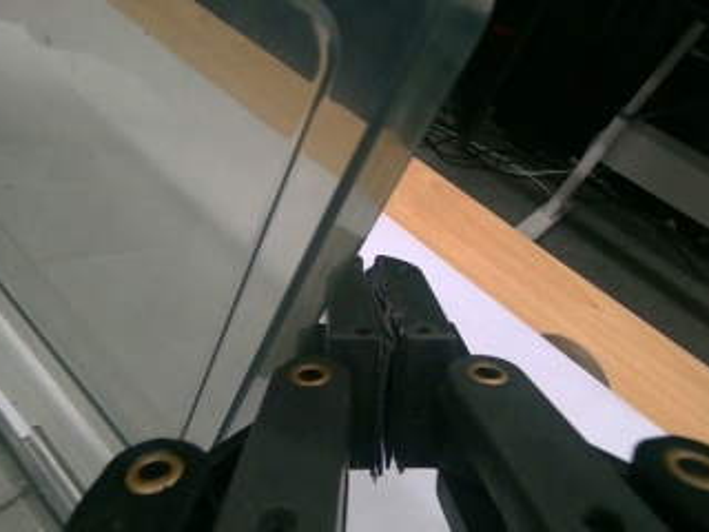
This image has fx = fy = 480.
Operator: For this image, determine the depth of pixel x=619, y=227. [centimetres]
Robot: roughly 168.0 centimetres
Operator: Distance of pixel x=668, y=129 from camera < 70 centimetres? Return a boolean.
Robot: false
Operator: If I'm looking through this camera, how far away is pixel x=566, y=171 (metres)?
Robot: roughly 1.749 metres
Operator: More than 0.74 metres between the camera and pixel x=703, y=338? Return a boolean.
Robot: true
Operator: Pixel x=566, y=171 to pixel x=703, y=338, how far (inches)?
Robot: roughly 26.7 inches
